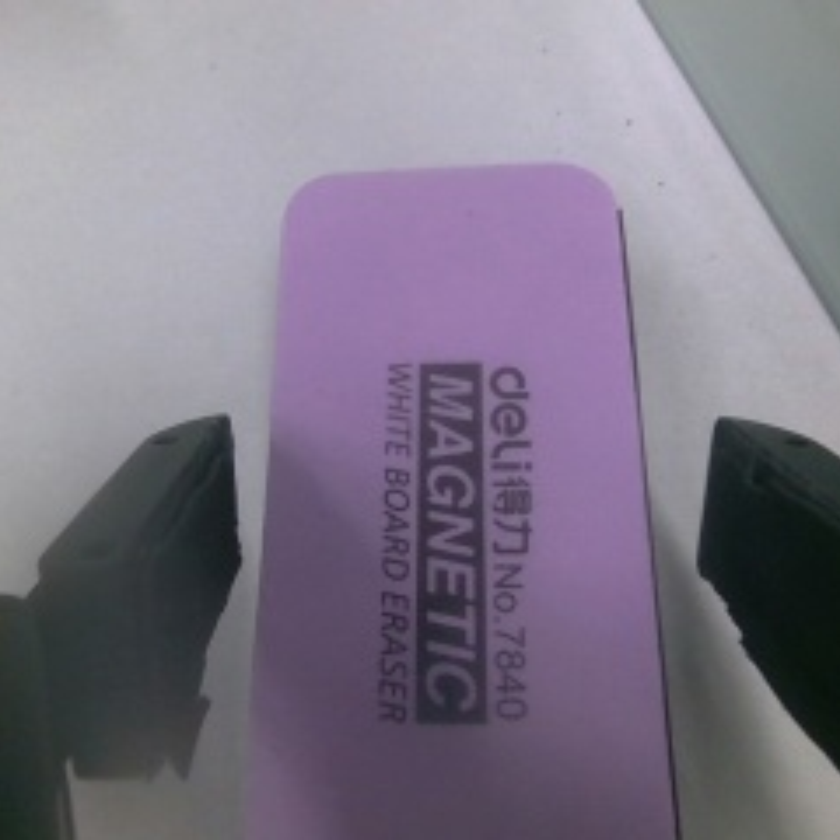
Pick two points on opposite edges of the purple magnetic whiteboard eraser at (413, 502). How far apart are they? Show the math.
Actual size ≈ 4.9 cm
Endpoints: (267, 502), (645, 502)
Size in the image = 645 - 267 = 378 px
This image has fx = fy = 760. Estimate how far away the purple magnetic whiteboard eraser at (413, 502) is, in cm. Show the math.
Distance = focal length · actual size / size in the image = 760 · 4.9 / 378 = 9.9 cm
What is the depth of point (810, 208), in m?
0.132
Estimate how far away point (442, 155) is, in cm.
15.0
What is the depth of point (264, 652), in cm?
9.5
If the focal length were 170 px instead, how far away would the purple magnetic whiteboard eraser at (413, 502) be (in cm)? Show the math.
Distance = focal length · actual size / size in the image = 170 · 4.9 / 378 = 2.2 cm
